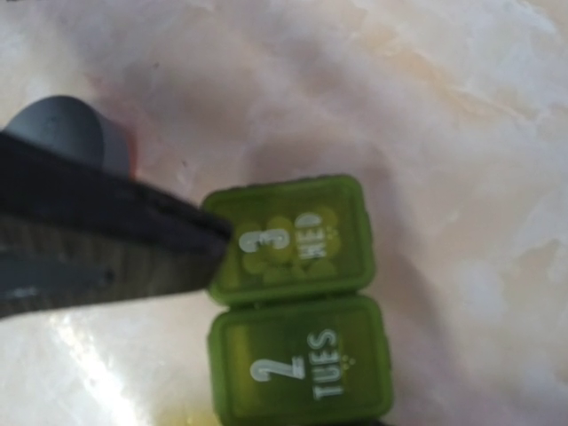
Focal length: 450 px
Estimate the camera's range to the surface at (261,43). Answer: It's about 0.150 meters away.
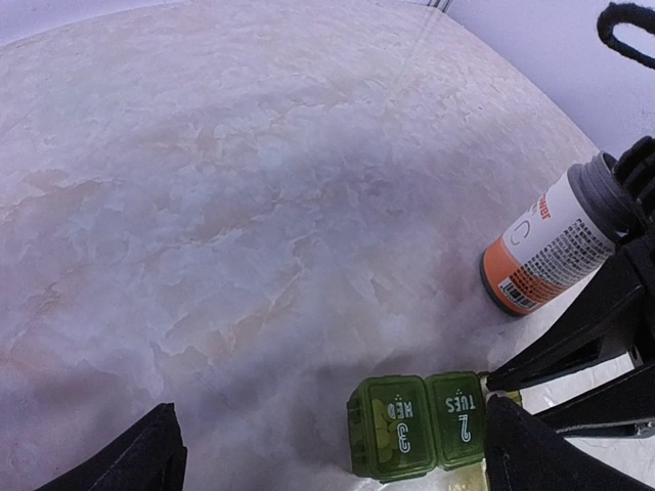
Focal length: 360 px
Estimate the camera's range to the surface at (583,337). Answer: It's about 0.110 meters away.
